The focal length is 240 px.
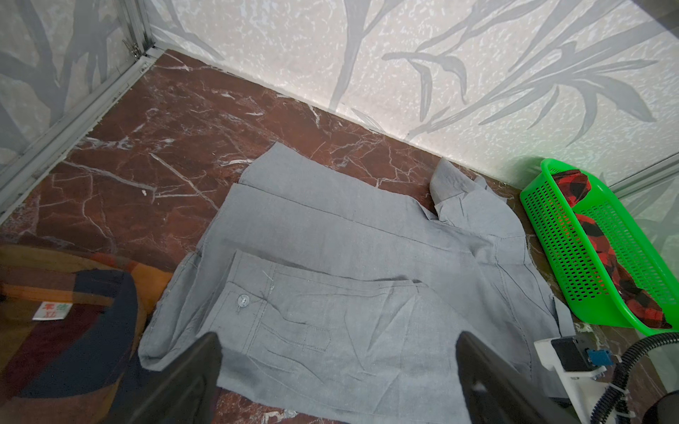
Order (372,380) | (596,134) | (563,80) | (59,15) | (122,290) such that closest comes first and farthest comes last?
(122,290), (372,380), (59,15), (563,80), (596,134)

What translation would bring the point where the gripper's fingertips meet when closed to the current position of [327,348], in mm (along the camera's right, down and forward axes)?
(-13, 109, 202)

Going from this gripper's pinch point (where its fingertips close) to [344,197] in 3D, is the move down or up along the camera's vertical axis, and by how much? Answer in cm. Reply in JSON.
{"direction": "up", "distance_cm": 7.4}

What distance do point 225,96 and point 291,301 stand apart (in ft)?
1.21

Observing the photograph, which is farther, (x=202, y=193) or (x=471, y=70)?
(x=471, y=70)

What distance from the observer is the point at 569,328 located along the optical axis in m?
0.43

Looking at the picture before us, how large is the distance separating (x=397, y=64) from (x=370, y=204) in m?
0.27

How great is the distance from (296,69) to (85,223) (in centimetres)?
42.2

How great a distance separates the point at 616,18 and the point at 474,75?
0.21 m

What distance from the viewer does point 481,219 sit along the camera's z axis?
44.3 centimetres

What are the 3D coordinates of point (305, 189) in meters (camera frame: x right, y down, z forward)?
(-0.055, -0.034, 0.405)

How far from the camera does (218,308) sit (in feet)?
0.80

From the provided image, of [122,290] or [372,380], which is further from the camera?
[372,380]

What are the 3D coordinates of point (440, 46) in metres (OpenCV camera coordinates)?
(0.192, -0.290, 0.447)

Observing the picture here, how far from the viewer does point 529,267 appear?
1.547 ft

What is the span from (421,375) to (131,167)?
0.47 metres

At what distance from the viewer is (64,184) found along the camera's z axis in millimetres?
285

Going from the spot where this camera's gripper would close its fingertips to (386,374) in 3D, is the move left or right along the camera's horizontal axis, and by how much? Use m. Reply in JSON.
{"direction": "right", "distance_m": 0.062}

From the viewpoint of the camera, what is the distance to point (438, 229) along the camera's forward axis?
468 mm

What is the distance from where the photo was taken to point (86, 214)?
0.913 ft

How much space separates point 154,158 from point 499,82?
639mm

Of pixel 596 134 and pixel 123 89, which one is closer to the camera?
pixel 123 89

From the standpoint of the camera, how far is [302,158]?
43.4 centimetres

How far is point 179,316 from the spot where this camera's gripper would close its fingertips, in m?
0.20

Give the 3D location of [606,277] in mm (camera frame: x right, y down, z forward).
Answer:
(482, 111, 427)

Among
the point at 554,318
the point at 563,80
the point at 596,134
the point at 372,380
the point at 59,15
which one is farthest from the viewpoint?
the point at 596,134

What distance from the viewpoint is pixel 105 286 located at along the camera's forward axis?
0.713 ft
